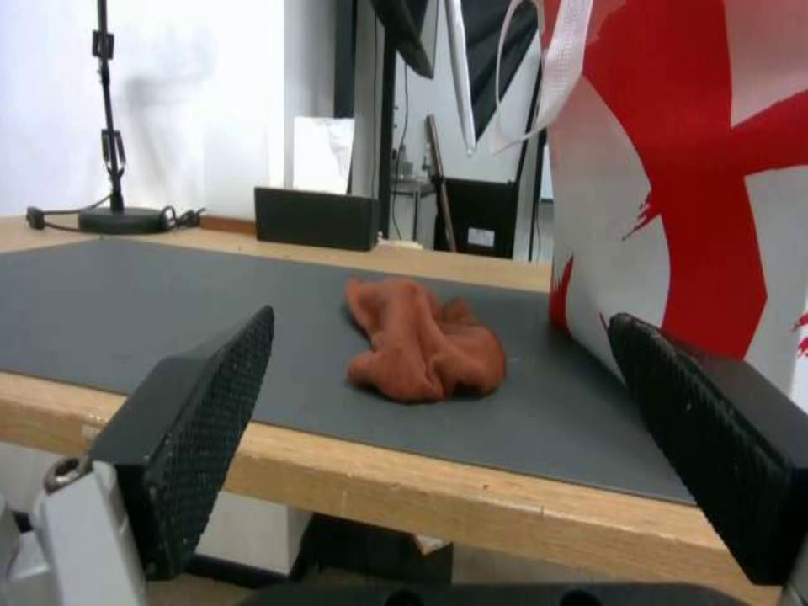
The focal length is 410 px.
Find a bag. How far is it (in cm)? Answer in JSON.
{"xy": [680, 129], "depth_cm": 24.6}
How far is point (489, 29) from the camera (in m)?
1.33
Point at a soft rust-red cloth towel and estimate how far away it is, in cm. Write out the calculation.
Location: (430, 348)
Opposite edges: (370, 341), (496, 338)
Size in pixels = sqrt((496 - 370)**2 + (341 - 338)**2) = 126 px
Actual size ~ 9.7 cm
Distance = focal length * actual size / size in pixels = 410 * 9.7 / 126 = 31.6 cm
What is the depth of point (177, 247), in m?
0.69
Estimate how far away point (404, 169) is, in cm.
203.8
